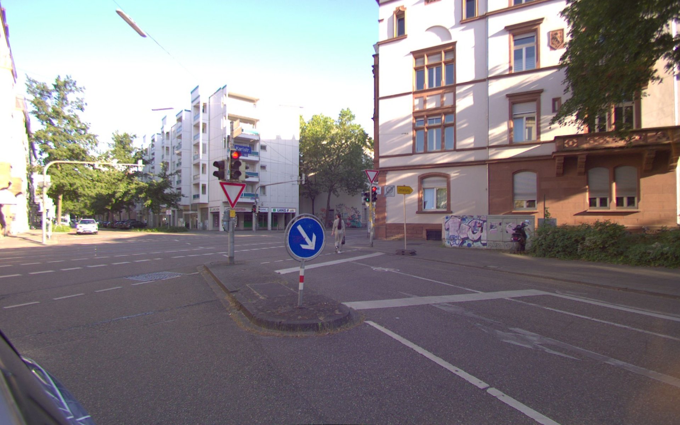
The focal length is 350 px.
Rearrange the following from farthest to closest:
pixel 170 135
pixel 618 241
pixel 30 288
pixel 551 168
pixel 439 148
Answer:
pixel 170 135 → pixel 439 148 → pixel 551 168 → pixel 618 241 → pixel 30 288

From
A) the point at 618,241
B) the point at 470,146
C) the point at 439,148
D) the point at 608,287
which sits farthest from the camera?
the point at 439,148

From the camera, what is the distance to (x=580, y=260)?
12.5 m

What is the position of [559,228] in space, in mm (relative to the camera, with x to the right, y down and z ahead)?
(8610, 655, 13529)

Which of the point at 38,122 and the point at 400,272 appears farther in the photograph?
the point at 38,122

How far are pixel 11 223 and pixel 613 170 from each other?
49.0m

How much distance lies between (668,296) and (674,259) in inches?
172

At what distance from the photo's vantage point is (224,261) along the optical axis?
11.9 meters

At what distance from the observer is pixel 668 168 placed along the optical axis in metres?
17.2

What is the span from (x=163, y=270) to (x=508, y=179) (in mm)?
18734

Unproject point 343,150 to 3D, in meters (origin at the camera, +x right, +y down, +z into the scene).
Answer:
(1.44, -9.39, 56.27)

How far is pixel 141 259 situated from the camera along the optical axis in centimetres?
1211

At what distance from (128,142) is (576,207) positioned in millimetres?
71770

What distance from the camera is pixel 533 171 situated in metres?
20.2

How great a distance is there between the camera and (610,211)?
1823 cm

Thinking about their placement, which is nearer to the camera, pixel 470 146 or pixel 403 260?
pixel 403 260

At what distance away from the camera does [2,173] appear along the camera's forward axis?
23785 mm

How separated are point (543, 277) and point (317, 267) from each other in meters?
6.30

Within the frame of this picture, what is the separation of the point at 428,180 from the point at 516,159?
5.31 m

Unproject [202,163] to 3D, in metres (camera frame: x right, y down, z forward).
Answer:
(-18.22, -6.40, 48.71)

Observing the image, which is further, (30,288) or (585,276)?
(585,276)

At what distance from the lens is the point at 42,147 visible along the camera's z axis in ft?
157

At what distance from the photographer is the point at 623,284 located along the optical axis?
831 cm
